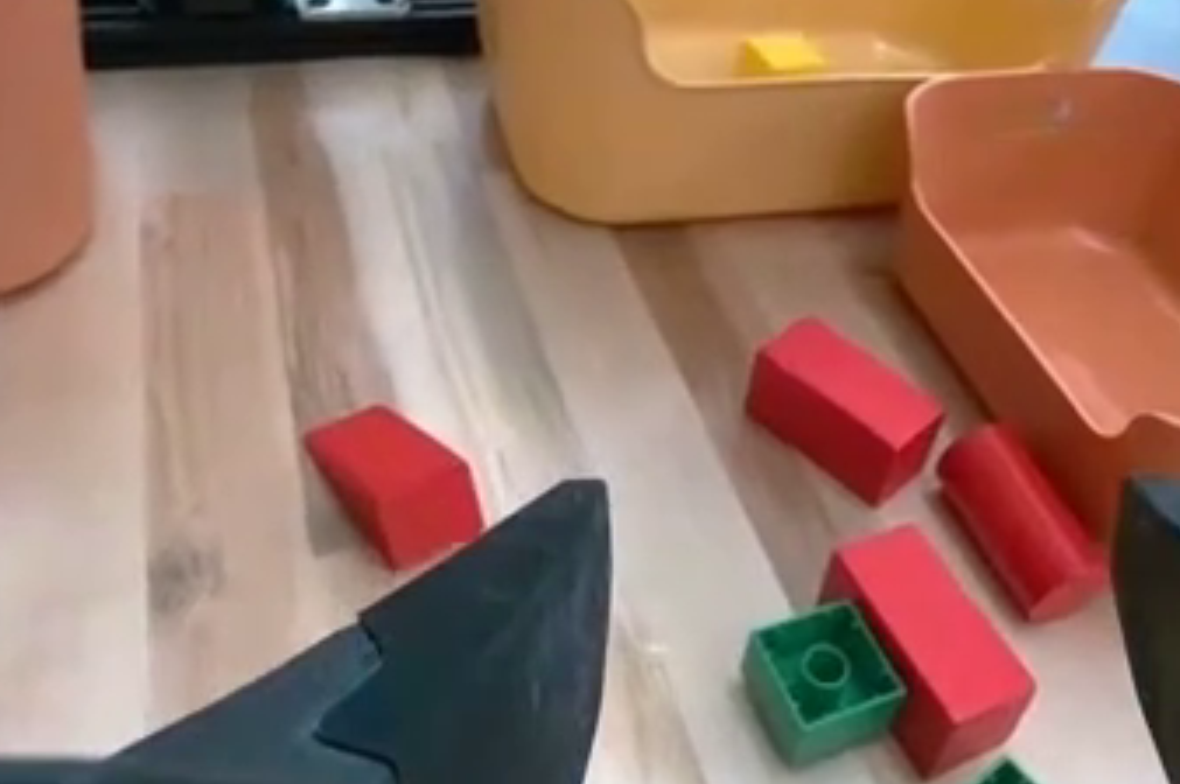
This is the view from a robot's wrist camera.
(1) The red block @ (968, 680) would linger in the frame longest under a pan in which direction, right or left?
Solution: right
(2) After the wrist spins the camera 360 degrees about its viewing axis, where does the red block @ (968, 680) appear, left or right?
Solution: right
